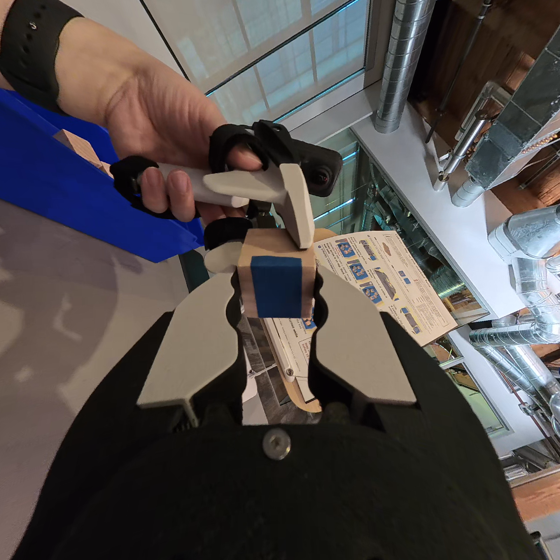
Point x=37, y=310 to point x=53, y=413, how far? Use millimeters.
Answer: 94
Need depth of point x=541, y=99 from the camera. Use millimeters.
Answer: 1467
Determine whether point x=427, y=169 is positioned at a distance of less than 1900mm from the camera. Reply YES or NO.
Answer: NO.
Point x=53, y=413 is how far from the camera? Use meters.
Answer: 0.197
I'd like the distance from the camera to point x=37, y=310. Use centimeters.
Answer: 22.1
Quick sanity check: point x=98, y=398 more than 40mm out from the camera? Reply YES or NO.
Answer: YES.
